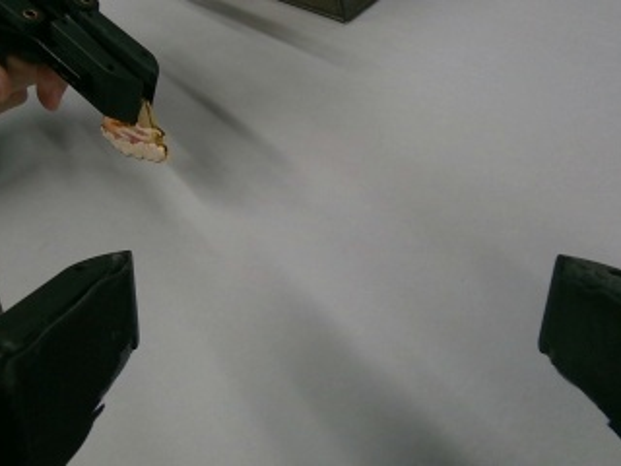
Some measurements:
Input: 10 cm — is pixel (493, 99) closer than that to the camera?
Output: No
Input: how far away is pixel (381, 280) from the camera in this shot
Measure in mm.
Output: 167
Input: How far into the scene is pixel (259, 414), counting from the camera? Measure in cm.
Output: 15.1
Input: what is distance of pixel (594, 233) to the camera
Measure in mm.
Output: 156
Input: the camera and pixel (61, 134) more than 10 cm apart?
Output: Yes
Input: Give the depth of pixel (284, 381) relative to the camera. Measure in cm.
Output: 15.5
